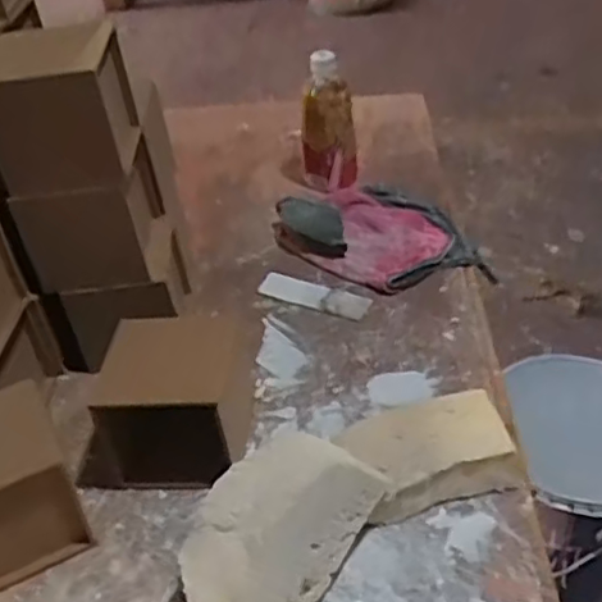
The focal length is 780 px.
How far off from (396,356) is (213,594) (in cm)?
34.2

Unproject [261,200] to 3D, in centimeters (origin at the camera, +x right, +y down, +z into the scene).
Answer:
(-5.4, -13.9, 106.6)

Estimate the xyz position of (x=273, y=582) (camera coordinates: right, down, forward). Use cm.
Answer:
(-1.9, 19.2, 53.8)

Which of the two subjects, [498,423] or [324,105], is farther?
[324,105]

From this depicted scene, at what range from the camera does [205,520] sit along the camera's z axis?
0.574 metres

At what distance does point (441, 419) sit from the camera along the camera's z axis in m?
0.670

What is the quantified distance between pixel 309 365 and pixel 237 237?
0.255 meters

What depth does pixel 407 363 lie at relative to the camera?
798 millimetres

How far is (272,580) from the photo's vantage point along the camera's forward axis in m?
0.537

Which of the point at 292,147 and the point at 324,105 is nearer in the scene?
the point at 324,105

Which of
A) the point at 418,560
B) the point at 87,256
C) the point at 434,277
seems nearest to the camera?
the point at 418,560

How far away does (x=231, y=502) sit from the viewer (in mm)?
572

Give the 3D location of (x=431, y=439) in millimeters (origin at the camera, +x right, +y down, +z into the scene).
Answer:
(109, 116, 655)

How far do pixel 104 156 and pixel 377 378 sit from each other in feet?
1.115

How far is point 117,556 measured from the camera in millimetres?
661

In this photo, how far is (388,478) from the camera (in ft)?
2.036

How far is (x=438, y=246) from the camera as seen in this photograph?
0.914 metres

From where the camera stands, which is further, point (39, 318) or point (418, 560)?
point (39, 318)

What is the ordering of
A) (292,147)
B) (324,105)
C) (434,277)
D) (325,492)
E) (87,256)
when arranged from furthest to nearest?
(292,147)
(324,105)
(434,277)
(87,256)
(325,492)

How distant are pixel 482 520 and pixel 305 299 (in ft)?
1.130

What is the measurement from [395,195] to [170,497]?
0.506 m

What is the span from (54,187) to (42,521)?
0.291 metres

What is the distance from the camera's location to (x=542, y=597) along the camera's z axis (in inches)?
23.00
